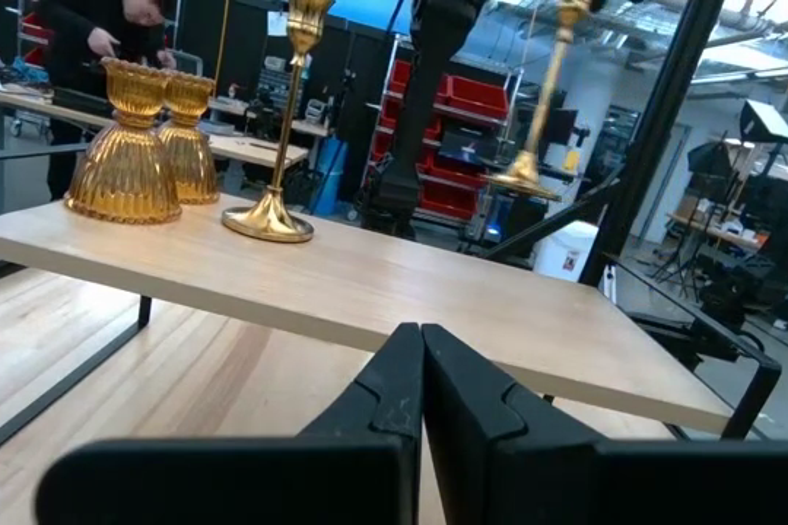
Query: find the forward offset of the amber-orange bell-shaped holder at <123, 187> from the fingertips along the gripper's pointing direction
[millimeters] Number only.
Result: 188
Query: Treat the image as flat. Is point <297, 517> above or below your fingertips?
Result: Below
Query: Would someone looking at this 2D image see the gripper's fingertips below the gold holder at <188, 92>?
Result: Yes
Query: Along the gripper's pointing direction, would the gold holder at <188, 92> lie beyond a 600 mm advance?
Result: No
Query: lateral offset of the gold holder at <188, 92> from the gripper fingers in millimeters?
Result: left 151
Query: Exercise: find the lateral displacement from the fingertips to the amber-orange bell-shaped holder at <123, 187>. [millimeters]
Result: left 166
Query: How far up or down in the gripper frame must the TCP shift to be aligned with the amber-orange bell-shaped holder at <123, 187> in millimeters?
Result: up 3
